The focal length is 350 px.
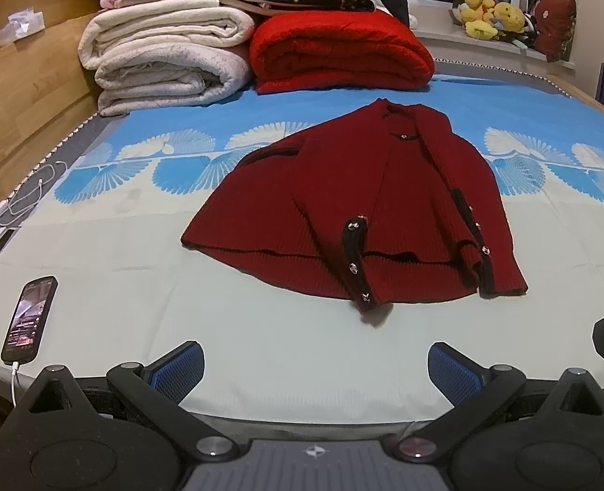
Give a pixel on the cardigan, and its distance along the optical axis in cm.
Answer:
(351, 221), 39.9 cm

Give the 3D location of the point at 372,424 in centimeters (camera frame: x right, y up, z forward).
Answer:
(6.4, -16.6, 28.6)

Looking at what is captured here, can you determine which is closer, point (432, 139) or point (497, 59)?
point (432, 139)

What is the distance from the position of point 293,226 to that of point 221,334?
19.1 cm

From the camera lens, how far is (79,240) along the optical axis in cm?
52.6

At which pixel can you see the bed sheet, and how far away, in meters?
(143, 314), 0.401 meters

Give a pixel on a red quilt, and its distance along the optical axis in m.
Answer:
(342, 54), 0.904 m

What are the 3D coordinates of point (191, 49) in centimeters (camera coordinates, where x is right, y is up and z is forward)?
(-33.3, 58.6, 87.3)

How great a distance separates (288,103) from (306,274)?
2.160ft

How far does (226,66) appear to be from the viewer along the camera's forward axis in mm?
904

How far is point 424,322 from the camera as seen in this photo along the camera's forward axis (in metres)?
0.368

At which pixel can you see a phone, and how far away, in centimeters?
(29,318), 38.9 centimeters

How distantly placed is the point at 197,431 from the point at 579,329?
464mm

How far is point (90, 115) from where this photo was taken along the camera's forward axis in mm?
1024

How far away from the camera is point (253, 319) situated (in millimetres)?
390

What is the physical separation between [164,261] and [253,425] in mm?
275

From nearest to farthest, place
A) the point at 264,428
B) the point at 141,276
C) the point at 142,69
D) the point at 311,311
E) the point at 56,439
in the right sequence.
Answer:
the point at 56,439, the point at 264,428, the point at 311,311, the point at 141,276, the point at 142,69

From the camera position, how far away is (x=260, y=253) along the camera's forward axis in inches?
18.27

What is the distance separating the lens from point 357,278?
36.4 cm

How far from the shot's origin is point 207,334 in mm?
376

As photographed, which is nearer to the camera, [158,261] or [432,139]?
[158,261]
